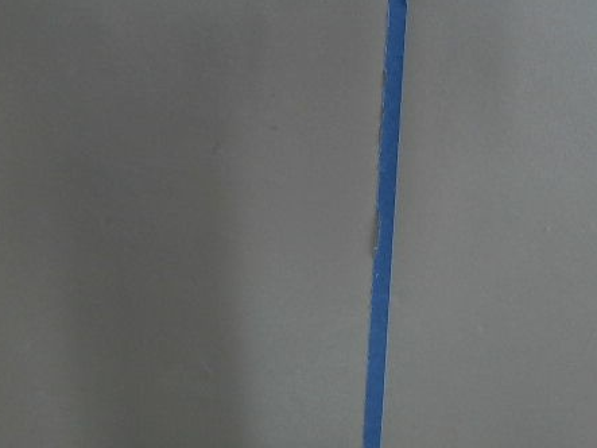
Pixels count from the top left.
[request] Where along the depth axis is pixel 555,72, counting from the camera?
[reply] It's roughly 12.7 in from the lens.
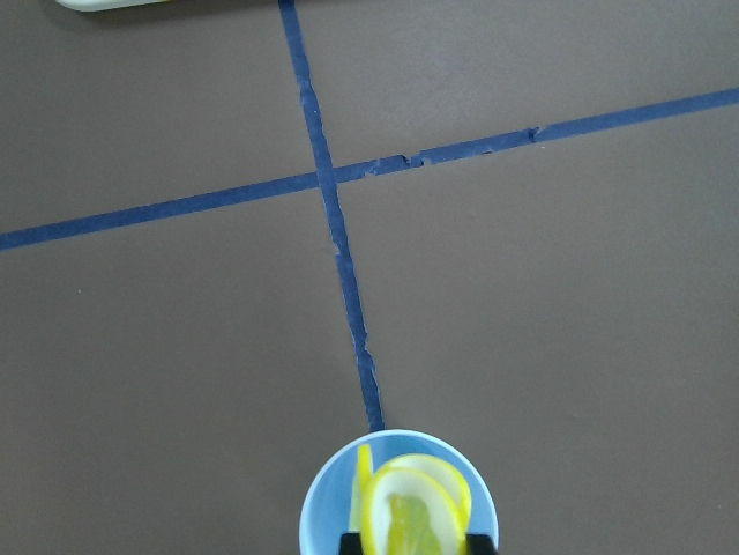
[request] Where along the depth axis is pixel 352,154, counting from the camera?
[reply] It's roughly 12.6 in from the lens.
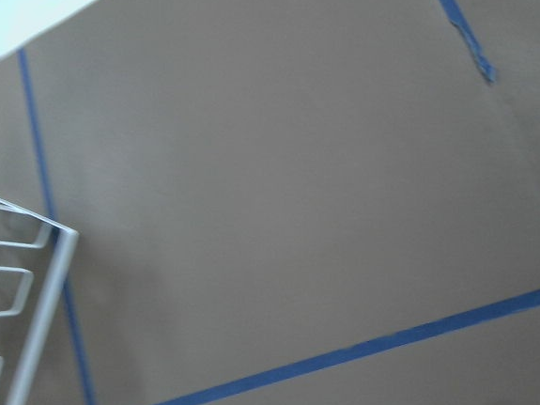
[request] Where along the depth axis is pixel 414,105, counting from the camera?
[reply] It's roughly 13.1 in from the lens.
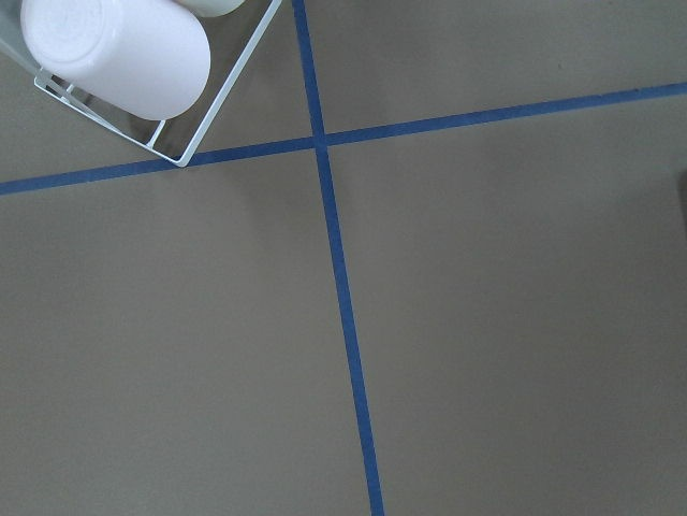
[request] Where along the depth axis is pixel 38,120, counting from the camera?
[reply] It's roughly 15.7 in from the lens.
